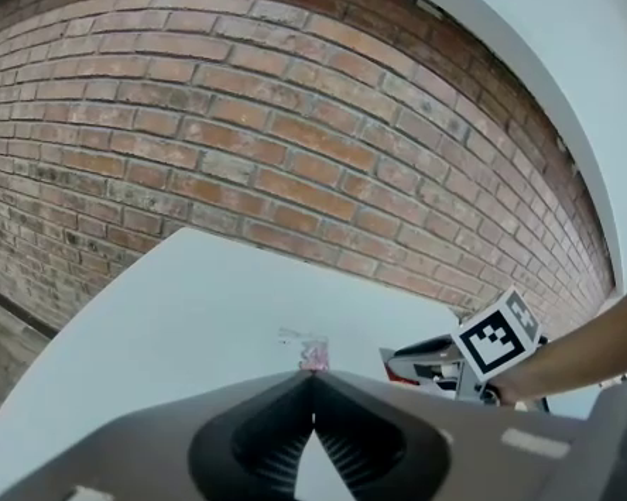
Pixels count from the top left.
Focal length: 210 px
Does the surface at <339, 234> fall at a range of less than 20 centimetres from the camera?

No.

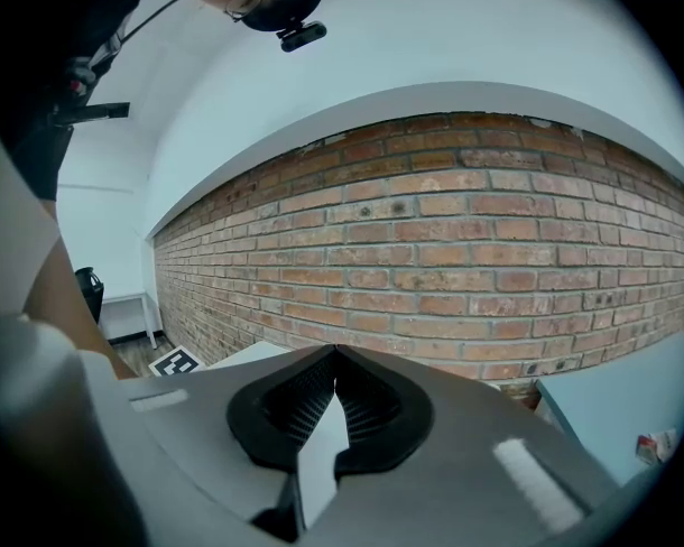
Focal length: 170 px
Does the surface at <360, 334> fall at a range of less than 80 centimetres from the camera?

Yes.

